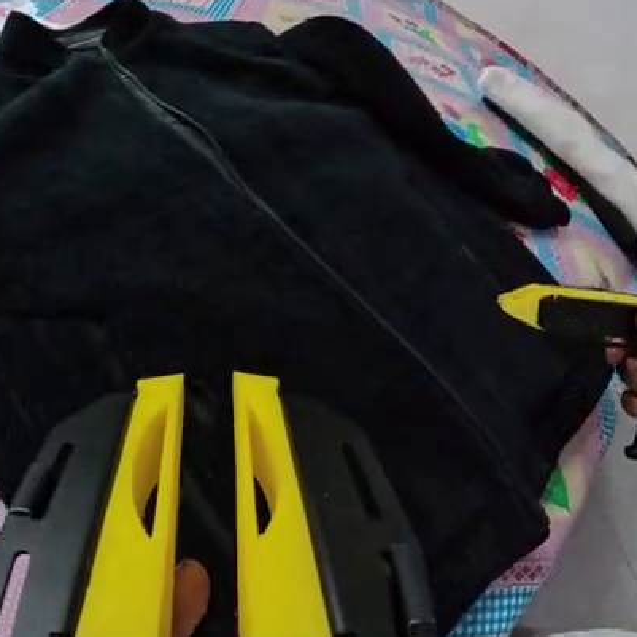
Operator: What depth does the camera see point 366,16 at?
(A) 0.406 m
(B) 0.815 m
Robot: B
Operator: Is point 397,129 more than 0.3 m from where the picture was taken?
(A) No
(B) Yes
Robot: B
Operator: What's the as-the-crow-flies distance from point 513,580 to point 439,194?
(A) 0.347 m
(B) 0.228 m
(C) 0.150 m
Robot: A
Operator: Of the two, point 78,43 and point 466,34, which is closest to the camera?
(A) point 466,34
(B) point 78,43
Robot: B
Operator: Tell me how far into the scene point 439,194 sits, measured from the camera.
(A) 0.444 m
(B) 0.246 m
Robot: A
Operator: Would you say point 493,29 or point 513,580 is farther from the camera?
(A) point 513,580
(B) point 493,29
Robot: B
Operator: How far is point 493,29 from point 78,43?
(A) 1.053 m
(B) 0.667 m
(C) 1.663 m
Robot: A
